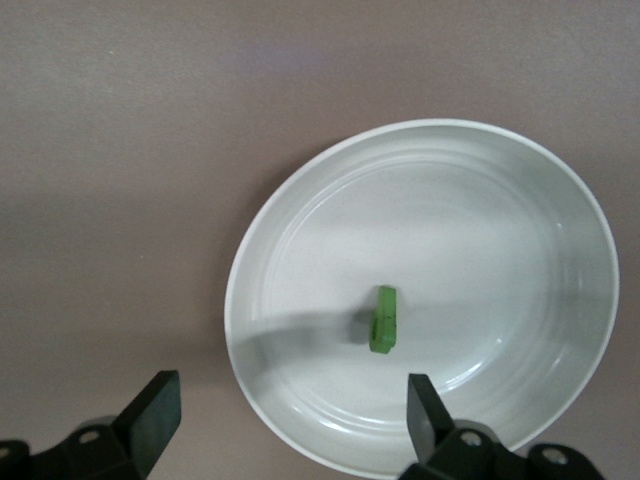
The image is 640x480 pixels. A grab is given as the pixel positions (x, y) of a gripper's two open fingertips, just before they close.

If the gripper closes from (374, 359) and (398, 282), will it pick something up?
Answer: Yes

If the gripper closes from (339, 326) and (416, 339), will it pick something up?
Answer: Yes

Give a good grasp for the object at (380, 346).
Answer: [[353, 314], [411, 323]]

